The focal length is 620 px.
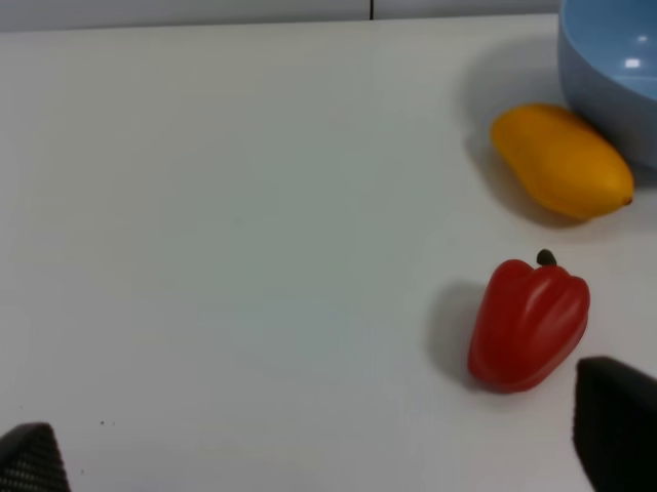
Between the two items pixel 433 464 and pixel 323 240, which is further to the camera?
pixel 323 240

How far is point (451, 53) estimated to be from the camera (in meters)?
0.55

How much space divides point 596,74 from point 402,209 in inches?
5.78

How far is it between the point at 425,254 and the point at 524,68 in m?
0.23

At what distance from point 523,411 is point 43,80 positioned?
1.464ft

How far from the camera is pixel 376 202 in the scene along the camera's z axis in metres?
0.43

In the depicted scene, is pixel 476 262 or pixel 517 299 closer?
pixel 517 299

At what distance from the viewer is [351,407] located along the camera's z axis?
0.33 meters

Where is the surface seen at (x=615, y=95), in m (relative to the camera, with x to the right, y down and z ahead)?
(0.175, -0.096, 0.392)

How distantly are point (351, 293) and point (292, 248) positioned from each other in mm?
52

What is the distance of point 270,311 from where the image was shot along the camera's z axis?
36.9cm

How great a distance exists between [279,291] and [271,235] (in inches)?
1.83

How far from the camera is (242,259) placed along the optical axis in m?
0.39

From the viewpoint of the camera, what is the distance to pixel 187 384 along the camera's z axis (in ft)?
1.11

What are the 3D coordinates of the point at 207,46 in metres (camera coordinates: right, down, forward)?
(-0.111, -0.179, 0.551)

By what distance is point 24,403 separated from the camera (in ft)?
1.08

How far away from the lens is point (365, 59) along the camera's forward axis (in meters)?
0.54

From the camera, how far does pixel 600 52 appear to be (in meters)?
0.49

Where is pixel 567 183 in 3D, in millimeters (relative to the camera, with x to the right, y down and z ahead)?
(145, -41, 391)

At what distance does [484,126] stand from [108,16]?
1.178ft

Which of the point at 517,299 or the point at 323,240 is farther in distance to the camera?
the point at 323,240
